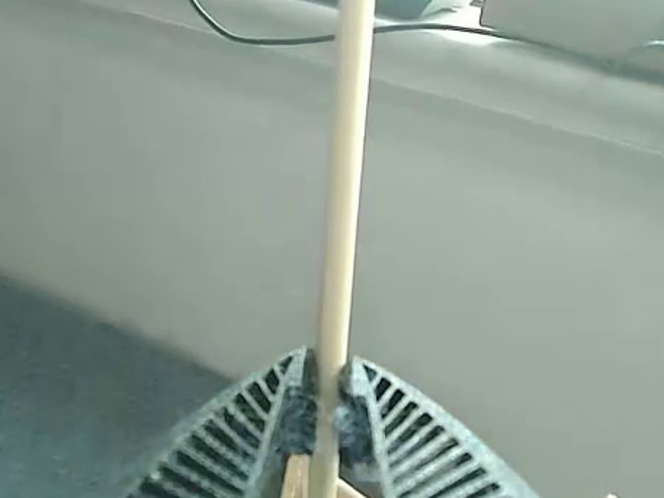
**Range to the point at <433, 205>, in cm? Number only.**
38.4

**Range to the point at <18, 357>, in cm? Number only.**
49.2

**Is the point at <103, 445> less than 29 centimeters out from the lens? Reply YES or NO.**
NO.

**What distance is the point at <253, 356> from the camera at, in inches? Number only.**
19.2

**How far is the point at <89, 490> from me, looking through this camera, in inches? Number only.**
15.4

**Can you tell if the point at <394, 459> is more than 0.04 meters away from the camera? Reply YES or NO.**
YES.

